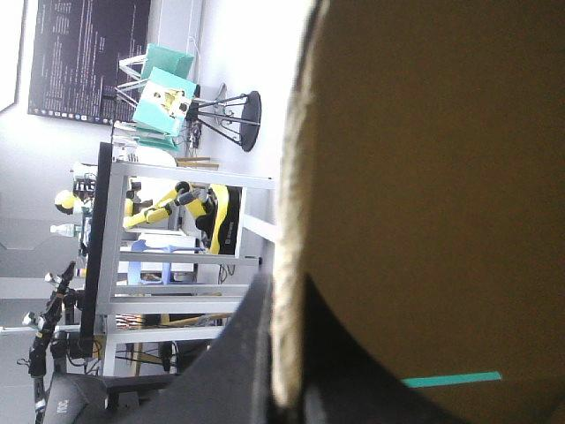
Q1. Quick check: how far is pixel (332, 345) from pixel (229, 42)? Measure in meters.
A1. 4.16 metres

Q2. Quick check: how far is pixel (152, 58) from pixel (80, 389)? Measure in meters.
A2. 2.46 metres

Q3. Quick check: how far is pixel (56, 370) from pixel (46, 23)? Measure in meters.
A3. 4.10 metres

